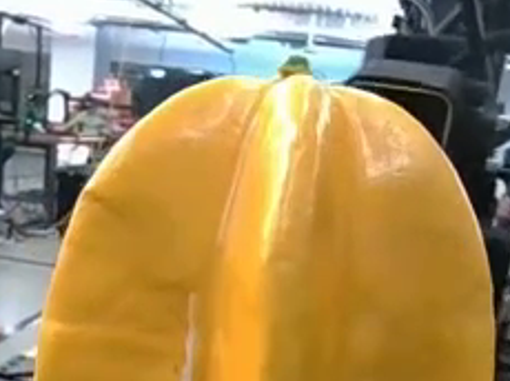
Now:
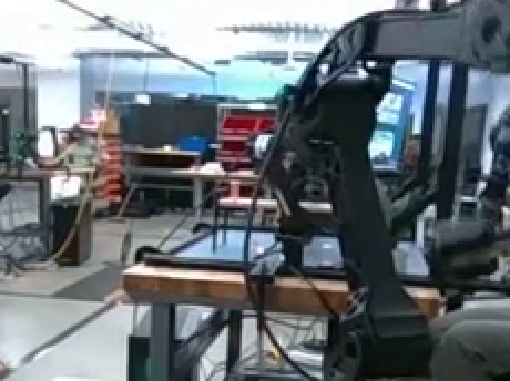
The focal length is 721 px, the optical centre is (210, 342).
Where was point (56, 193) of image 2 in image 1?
[63, 160]
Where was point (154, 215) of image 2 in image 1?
hidden
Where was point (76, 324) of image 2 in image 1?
hidden
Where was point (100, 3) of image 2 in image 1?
out of view
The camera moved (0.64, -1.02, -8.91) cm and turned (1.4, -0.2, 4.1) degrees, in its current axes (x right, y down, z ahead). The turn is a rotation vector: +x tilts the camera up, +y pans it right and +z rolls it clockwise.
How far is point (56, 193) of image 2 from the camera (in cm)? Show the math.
Same point in image 1: (63, 160)
Lens distortion: small
With the camera's turn undone = (63, 160) rotated by (-1.4, 0.2, -4.1) degrees = (55, 190)
Parallax in y = 190 - 193 = -3 px, too small to triangulate
Depth by eye ≈ 580.1 cm
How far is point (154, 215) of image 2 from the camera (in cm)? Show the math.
Same point in image 1: hidden, so can't triangulate
Depth by eye ≈ 563.6 cm
